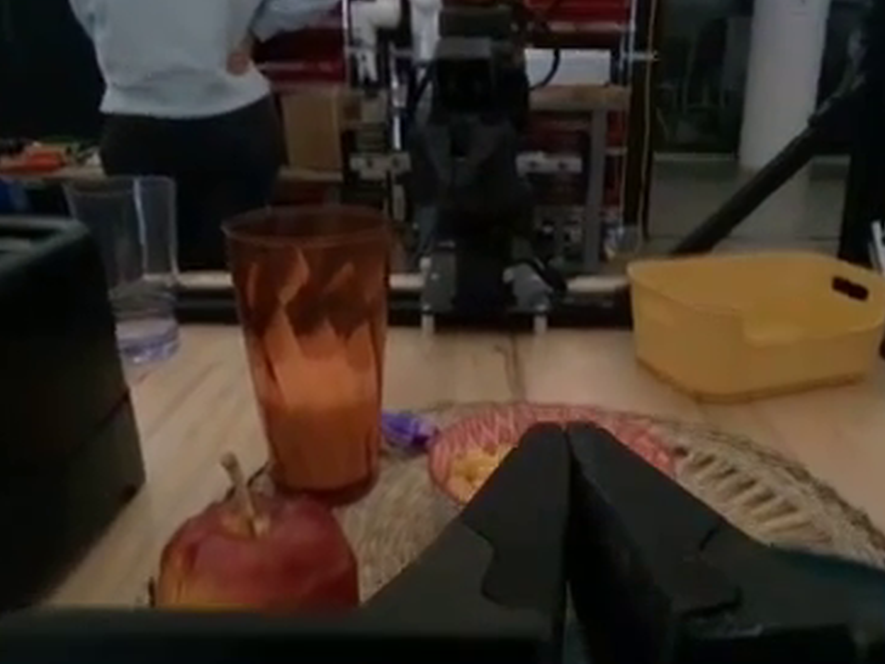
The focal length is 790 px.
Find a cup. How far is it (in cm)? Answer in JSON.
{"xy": [122, 207], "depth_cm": 63.6}
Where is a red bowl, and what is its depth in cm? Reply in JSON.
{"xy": [489, 431], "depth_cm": 41.8}
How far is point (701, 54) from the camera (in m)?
5.30
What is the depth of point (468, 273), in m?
0.75
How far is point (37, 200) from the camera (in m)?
2.74
